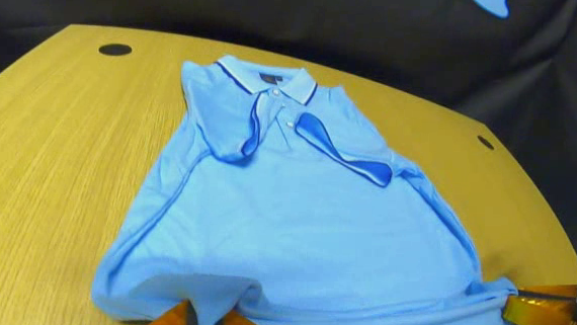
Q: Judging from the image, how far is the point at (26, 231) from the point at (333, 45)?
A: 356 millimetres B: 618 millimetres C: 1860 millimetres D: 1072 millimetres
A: B: 618 millimetres
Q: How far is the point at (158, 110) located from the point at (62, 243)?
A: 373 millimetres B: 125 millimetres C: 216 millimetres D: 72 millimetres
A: C: 216 millimetres
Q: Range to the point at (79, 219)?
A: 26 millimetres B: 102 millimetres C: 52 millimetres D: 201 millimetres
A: D: 201 millimetres
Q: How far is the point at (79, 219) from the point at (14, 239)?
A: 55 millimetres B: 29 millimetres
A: A: 55 millimetres
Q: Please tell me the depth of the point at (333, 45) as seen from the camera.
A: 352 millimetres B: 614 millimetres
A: B: 614 millimetres
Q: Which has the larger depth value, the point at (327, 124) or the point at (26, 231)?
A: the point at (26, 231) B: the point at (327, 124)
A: B: the point at (327, 124)
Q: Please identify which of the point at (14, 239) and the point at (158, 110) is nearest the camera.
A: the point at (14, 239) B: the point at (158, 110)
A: A: the point at (14, 239)
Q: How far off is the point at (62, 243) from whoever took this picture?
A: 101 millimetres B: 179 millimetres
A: B: 179 millimetres
